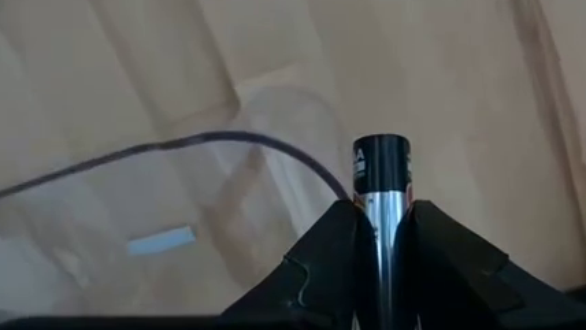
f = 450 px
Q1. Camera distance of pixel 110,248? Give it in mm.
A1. 252mm

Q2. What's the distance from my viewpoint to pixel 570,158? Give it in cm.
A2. 19.5cm

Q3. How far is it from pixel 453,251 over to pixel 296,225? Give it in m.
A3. 0.158m

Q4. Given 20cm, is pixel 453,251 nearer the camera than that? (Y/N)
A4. Y

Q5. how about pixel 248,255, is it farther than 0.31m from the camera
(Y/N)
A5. N

